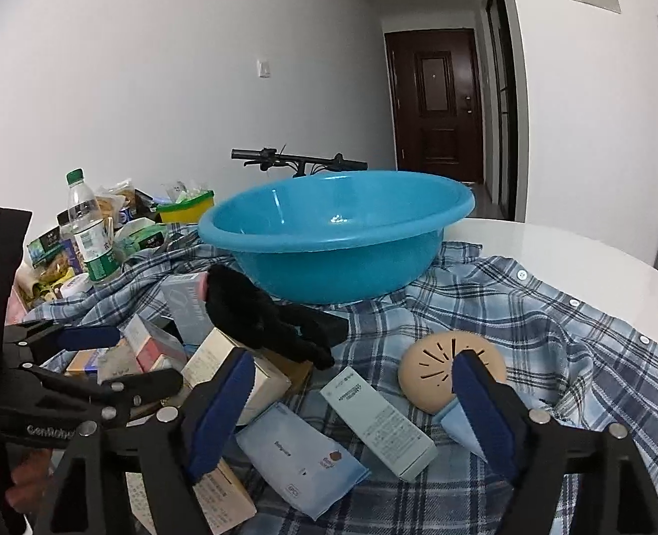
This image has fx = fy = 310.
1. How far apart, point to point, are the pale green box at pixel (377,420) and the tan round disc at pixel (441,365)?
73 millimetres
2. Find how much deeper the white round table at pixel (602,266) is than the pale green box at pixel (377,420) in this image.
152 millimetres
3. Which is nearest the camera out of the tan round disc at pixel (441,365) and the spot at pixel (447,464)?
The spot at pixel (447,464)
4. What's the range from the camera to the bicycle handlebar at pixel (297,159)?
1004 millimetres
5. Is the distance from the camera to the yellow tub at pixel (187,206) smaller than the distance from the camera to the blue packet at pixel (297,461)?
Nope
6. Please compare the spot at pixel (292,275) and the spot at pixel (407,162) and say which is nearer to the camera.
The spot at pixel (292,275)
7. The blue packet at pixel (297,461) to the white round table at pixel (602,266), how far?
452 millimetres
